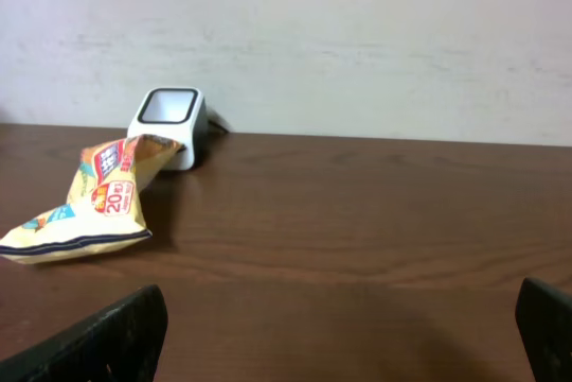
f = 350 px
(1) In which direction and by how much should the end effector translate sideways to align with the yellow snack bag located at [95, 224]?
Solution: 21.4cm left
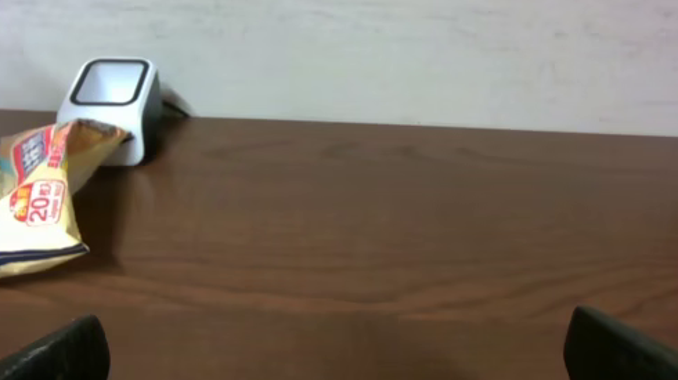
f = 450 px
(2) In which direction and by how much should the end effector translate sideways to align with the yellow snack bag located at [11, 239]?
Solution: 21.6cm left
